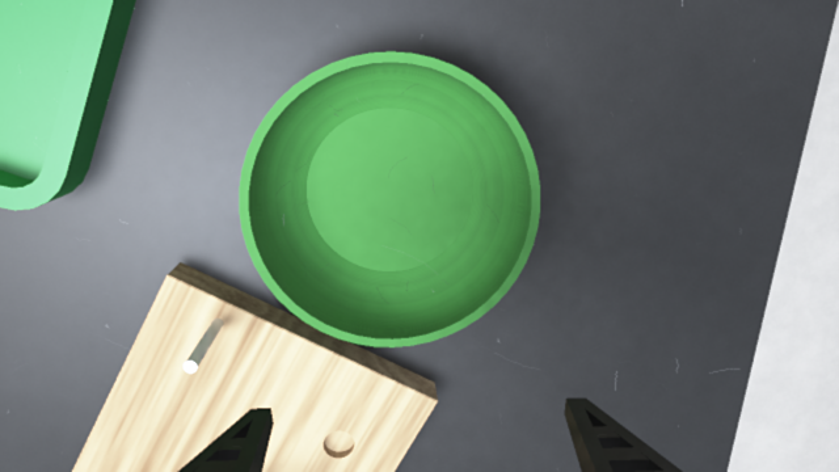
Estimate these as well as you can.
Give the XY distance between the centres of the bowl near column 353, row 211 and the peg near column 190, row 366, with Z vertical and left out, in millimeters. About 85 mm.
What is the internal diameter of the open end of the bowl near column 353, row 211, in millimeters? About 99 mm.
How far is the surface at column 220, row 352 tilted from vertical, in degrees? About 90 deg.
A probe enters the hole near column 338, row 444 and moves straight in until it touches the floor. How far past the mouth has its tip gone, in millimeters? About 5 mm.
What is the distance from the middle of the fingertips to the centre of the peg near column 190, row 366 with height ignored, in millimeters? About 75 mm.
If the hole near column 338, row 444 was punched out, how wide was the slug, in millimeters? About 13 mm.
